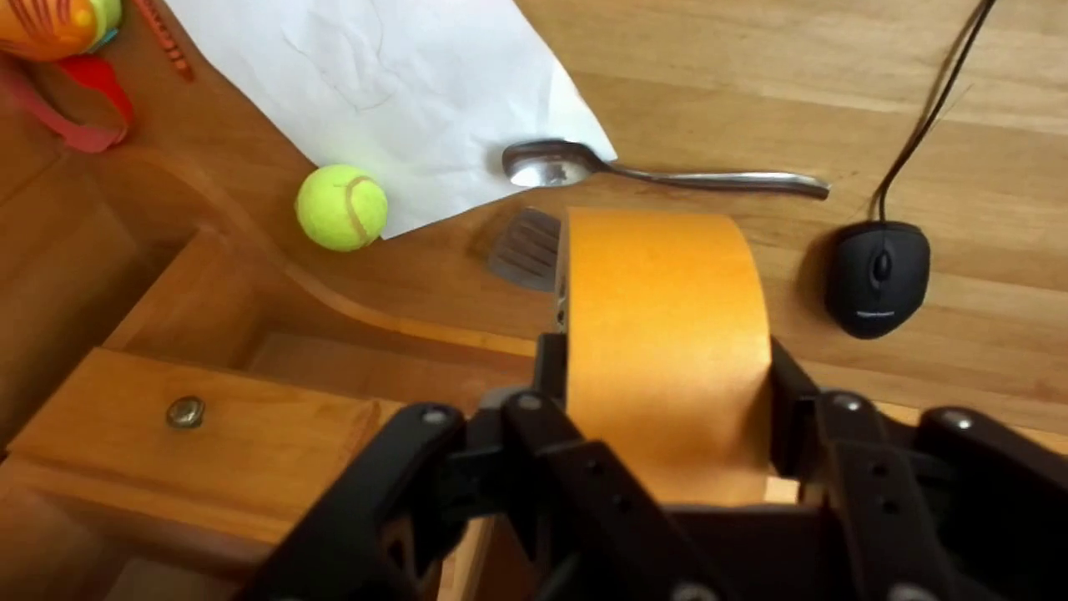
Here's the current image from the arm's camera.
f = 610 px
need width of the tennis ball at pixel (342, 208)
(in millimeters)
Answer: Approx. 62 millimeters.
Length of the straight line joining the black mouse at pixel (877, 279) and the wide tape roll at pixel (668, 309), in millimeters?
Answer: Approx. 309 millimeters.
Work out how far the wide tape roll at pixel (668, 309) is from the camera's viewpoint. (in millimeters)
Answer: Approx. 149 millimeters.
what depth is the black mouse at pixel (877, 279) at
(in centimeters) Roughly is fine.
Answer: Approx. 39 centimeters.
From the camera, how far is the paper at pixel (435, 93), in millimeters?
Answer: Approx. 382 millimeters.
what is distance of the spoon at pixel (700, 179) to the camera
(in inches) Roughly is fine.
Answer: Approx. 15 inches.
